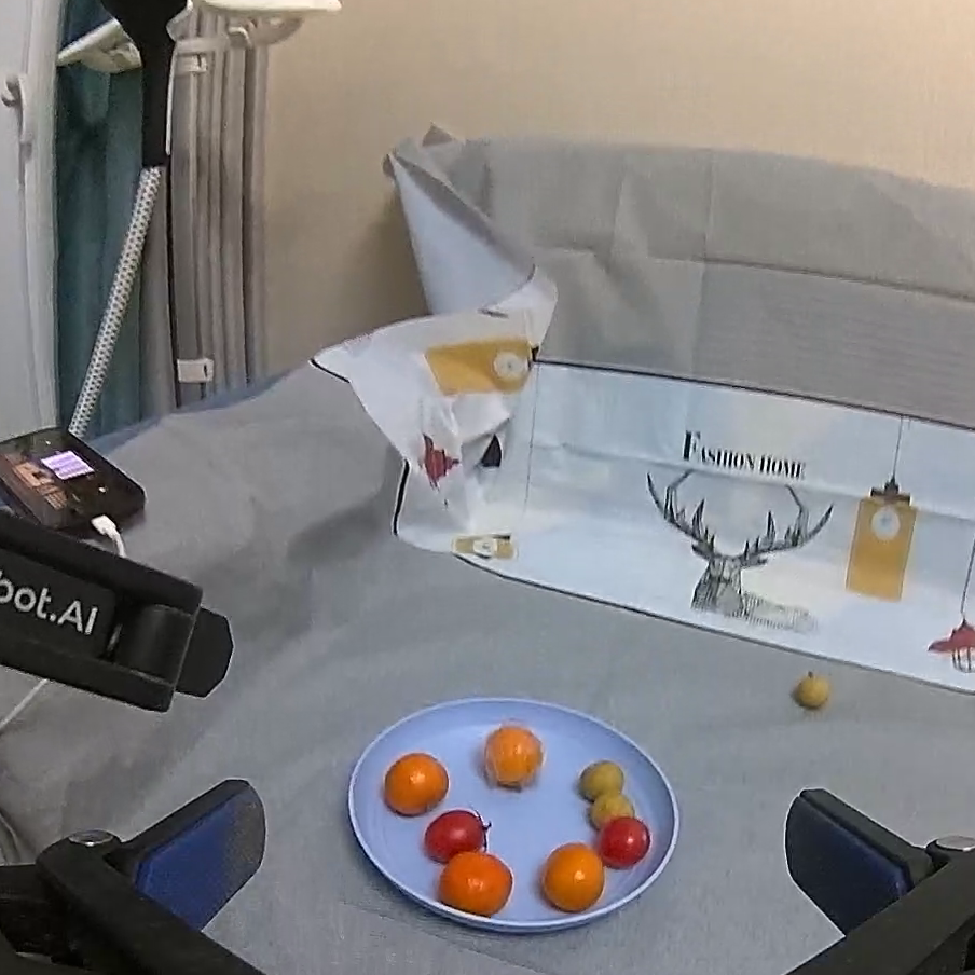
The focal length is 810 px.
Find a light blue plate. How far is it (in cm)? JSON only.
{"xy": [531, 820], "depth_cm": 47.9}
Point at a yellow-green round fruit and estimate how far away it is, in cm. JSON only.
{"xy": [602, 776], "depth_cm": 49.6}
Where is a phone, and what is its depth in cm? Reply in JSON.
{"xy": [51, 474], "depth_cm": 46.5}
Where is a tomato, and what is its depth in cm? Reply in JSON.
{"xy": [458, 829], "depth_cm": 43.8}
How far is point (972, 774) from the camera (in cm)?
53.4
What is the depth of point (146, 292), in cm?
92.0
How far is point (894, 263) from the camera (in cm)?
68.0
